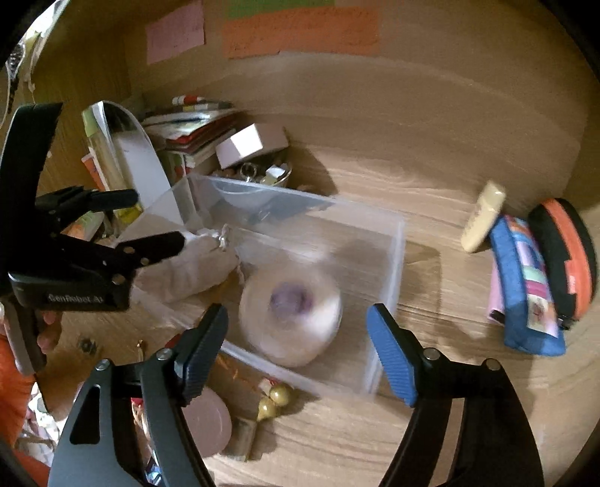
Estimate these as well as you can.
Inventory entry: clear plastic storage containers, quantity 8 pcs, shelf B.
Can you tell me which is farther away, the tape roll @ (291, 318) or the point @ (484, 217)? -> Farther: the point @ (484, 217)
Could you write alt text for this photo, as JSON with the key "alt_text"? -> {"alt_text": "Dark gripper fingers in front of a clear plastic container on a wooden surface, with pouches to the right and a pile of books and papers to the left."}
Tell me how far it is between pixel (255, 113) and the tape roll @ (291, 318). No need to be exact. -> Close to 28 cm.
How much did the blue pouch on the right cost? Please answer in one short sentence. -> The photo doesn't show what the blue pouch cost.
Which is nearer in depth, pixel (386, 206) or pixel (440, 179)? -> Should be pixel (440, 179).
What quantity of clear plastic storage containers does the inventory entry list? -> 8 pcs
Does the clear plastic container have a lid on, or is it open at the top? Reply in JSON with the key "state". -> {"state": "open"}
